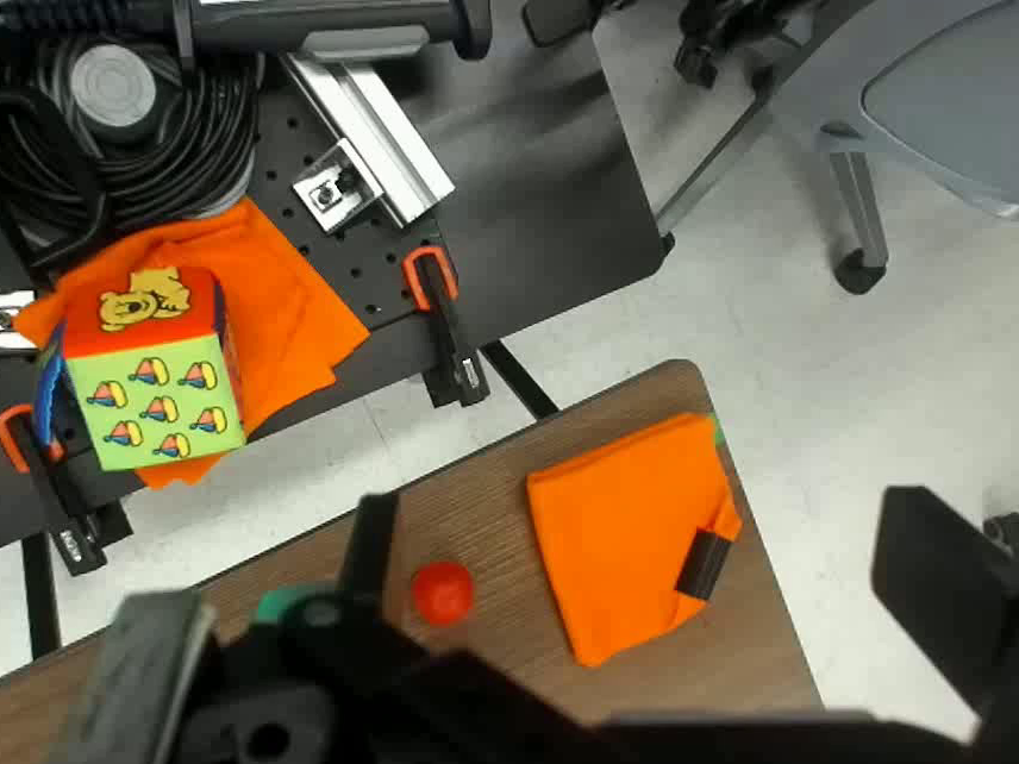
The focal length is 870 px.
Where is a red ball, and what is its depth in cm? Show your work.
Pixel: (442, 581)
Edge pixels: (442, 562), (442, 626)
Span in the image = 626 − 562 = 64 px
Physical span ≈ 4.4 cm
Distance = focal length × physical span ÷ span in the image = 870 × 4.4 ÷ 64 = 59.8 cm
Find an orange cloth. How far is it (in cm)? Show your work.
Pixel: (626, 501)
Edge pixels: (546, 571), (735, 508)
Span in the image = √((735 − 546)² + (571 − 508)²) = 199 px
Physical span ≈ 15.3 cm
Distance = focal length × physical span ÷ span in the image = 870 × 15.3 ÷ 199 = 66.9 cm
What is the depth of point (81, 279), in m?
0.51
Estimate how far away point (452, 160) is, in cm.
59.6
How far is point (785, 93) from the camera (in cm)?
93.8
